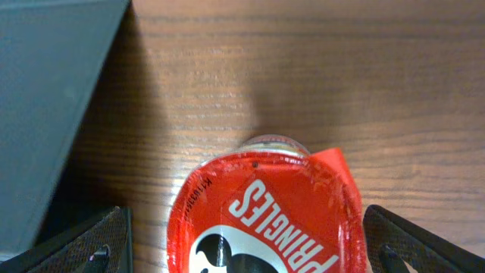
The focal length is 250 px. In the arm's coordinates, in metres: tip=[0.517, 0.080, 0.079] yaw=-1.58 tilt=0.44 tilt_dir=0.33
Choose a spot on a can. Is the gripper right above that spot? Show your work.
Can: at (265, 214)
Going straight down, the gripper lands at: (239, 225)
Offset right in the image: about 0.011 m
Offset up in the image: about 0.010 m
Image right, in the arm's axes = (cos(yaw), sin(yaw)) = (cos(-1.58), sin(-1.58)) = (-0.009, -1.000)
Image up, in the arm's axes = (-sin(yaw), cos(yaw)) = (1.000, -0.009)
Move = offset right * image right + offset up * image up = 0.011 * (-0.009, -1.000) + 0.010 * (1.000, -0.009) = (0.010, -0.011) m
Target = tip + move = (0.517, 0.080) + (0.010, -0.011) = (0.527, 0.069) m
Distance to move = sqrt(0.010^2 + (-0.011)^2) = 0.015 m
Lined up (within 0.02 m)? 0.015 < 0.02, so yes
